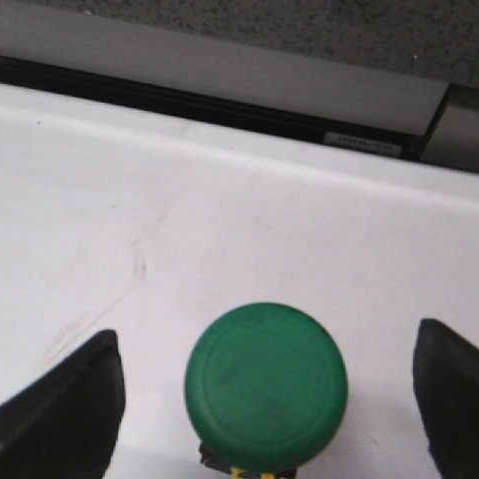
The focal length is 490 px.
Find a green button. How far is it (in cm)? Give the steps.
Pixel: (265, 381)
Edge pixels: (184, 390), (347, 390)
Apparent size = 347 - 184 = 163 px
Real size: about 3.8 cm
Distance from the camera = focal length * real size / apparent size = 490 * 3.8 / 163 = 11.4 cm
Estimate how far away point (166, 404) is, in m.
0.183
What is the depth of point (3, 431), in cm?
7.3
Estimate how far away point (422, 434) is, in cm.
18.2
